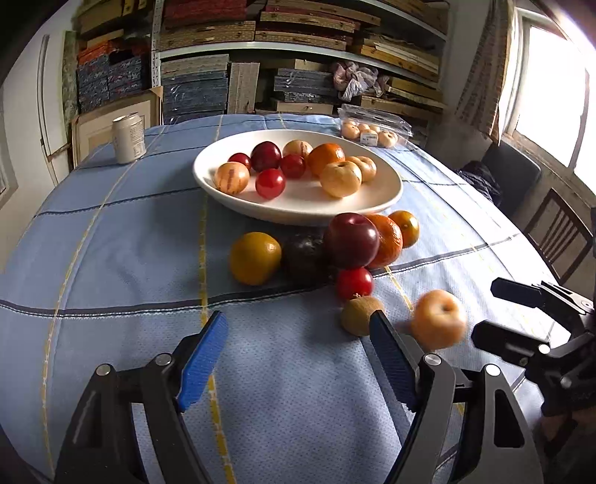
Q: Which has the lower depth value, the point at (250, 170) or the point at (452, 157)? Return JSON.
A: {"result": "point at (250, 170)"}
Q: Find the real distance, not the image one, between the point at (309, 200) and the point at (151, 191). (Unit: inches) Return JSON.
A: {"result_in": 8.1}
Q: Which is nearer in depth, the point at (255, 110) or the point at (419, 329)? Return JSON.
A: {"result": "point at (419, 329)"}
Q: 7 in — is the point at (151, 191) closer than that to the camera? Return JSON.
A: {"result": false}
